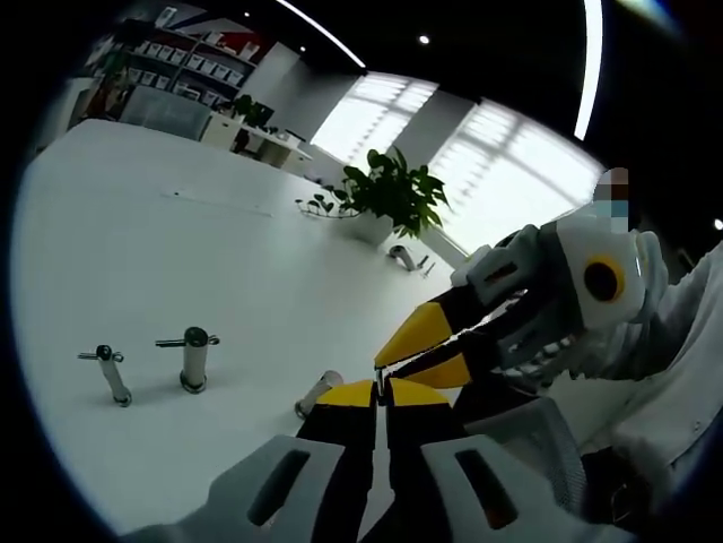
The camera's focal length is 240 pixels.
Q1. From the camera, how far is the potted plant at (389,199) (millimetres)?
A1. The camera is 797 mm from the potted plant at (389,199).

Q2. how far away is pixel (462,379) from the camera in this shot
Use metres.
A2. Pixel (462,379) sits about 0.121 m away.

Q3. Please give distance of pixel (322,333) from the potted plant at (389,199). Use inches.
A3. About 23.4 in apart.

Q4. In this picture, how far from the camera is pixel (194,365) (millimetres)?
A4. Estimated at 133 mm.

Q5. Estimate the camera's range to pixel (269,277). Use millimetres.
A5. It's about 349 mm away.

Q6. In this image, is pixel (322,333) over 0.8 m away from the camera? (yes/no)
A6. No.

